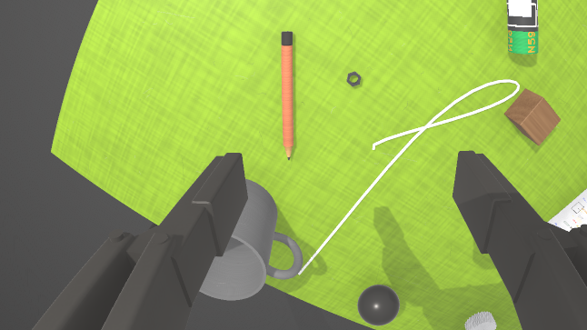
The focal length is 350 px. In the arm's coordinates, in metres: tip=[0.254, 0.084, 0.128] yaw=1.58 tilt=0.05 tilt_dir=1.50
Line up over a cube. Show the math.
Cube: at (532, 116)
Where the gripper would land: (334, 73)
Error right in the picture: about 0.205 m
Error up in the picture: about -0.036 m
Picture right, in the arm's axes = (cos(yaw), sin(yaw)) = (cos(1.58), sin(1.58)) = (-0.009, 1.000)
Picture up, in the arm's axes = (-sin(yaw), cos(yaw)) = (-1.000, -0.009)
Move = error right * picture right + error up * picture up = 0.205 * (-0.009, 1.000) + (-0.036) * (-1.000, -0.009) = (0.034, 0.205) m
Goal = tip + move = (0.254, 0.084) + (0.034, 0.205) = (0.288, 0.289) m
Distance to move = sqrt(0.034^2 + 0.205^2) = 0.208 m
Lined up before moving (within 0.02 m)? 0.208 >= 0.02, so no
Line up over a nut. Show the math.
Nut: at (353, 74)
Where the gripper would land: (334, 73)
Error right in the picture: about 0.019 m
Error up in the picture: about 0.001 m
Picture right, in the arm's axes = (cos(yaw), sin(yaw)) = (cos(1.58), sin(1.58)) = (-0.009, 1.000)
Picture up, in the arm's axes = (-sin(yaw), cos(yaw)) = (-1.000, -0.009)
Move = error right * picture right + error up * picture up = 0.019 * (-0.009, 1.000) + 0.001 * (-1.000, -0.009) = (-0.001, 0.019) m
Goal = tip + move = (0.254, 0.084) + (-0.001, 0.019) = (0.253, 0.103) m
Distance to move = sqrt((-0.001)^2 + 0.019^2) = 0.019 m
Lined up before moving (within 0.02 m)? 0.019 < 0.02, so yes
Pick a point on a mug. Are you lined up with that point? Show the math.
Mug: at (241, 261)
Where the gripper would land: (334, 73)
Error right in the picture: about -0.114 m
Error up in the picture: about -0.200 m
Picture right, in the arm's axes = (cos(yaw), sin(yaw)) = (cos(1.58), sin(1.58)) = (-0.009, 1.000)
Picture up, in the arm's axes = (-sin(yaw), cos(yaw)) = (-1.000, -0.009)
Move = error right * picture right + error up * picture up = -0.114 * (-0.009, 1.000) + (-0.200) * (-1.000, -0.009) = (0.201, -0.112) m
Goal = tip + move = (0.254, 0.084) + (0.201, -0.112) = (0.455, -0.028) m
Distance to move = sqrt(0.201^2 + (-0.112)^2) = 0.230 m
Lined up (within 0.02 m)? 0.230 >= 0.02, so no
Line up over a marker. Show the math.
Marker: at (287, 91)
Where the gripper would land: (334, 73)
Error right in the picture: about -0.046 m
Error up in the picture: about -0.014 m
Picture right, in the arm's axes = (cos(yaw), sin(yaw)) = (cos(1.58), sin(1.58)) = (-0.009, 1.000)
Picture up, in the arm's axes = (-sin(yaw), cos(yaw)) = (-1.000, -0.009)
Move = error right * picture right + error up * picture up = -0.046 * (-0.009, 1.000) + (-0.014) * (-1.000, -0.009) = (0.014, -0.046) m
Goal = tip + move = (0.254, 0.084) + (0.014, -0.046) = (0.268, 0.038) m
Distance to move = sqrt(0.014^2 + (-0.046)^2) = 0.048 m
Lined up before moving (within 0.02 m)? 0.048 >= 0.02, so no
